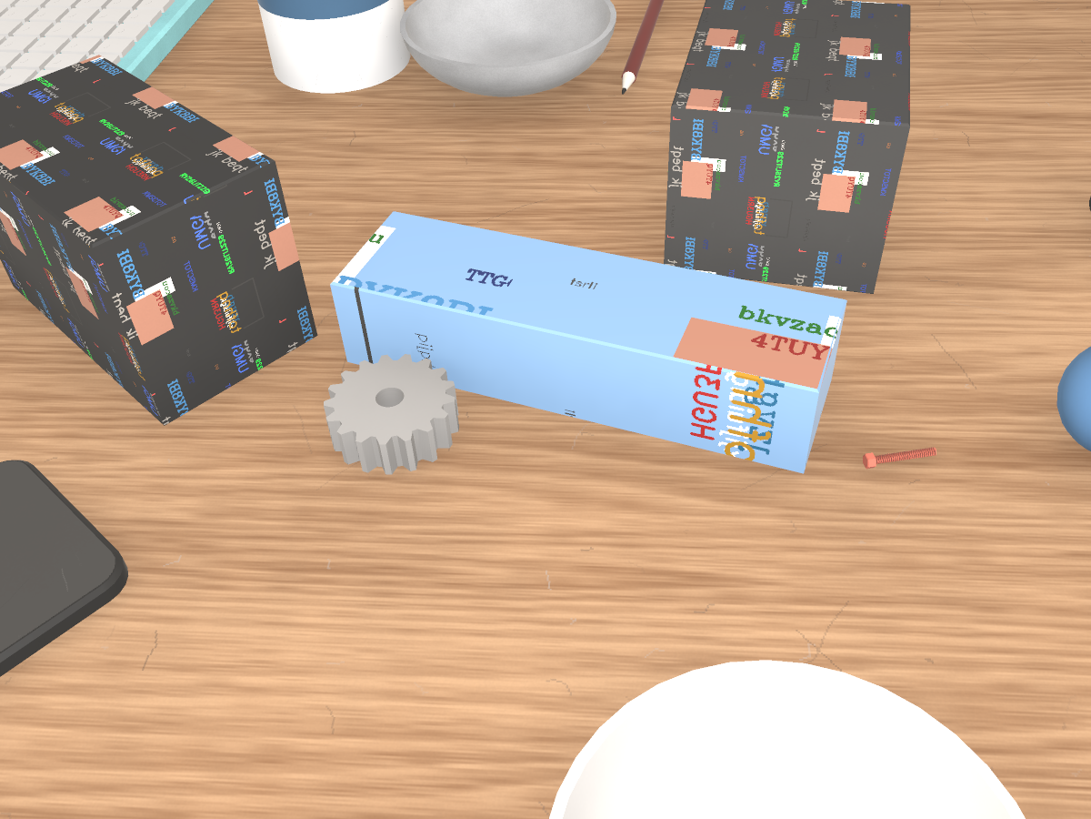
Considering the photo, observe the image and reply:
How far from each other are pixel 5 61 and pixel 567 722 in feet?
1.60

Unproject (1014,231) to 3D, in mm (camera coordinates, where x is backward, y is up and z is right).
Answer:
(-450, 75, 199)

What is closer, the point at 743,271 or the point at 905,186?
the point at 743,271

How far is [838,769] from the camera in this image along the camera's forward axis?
268 mm

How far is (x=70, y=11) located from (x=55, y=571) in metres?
0.42

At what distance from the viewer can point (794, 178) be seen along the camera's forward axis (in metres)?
0.40

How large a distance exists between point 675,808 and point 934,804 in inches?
2.45

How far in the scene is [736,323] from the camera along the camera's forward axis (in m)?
0.35

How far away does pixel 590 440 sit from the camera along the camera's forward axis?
37.1 cm

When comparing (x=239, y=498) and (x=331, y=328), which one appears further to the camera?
(x=331, y=328)

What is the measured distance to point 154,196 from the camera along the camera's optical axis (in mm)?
349

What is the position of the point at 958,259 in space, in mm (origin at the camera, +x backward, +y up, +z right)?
(-437, 62, 170)

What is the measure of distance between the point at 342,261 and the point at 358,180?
0.211 feet

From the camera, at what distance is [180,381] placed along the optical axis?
0.38 metres

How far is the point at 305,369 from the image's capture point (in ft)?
1.32

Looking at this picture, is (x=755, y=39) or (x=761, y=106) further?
(x=755, y=39)

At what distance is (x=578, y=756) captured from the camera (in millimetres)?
254

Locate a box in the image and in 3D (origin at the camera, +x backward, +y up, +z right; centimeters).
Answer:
(789, 141), at (-38.6, 9.7, 8.9)
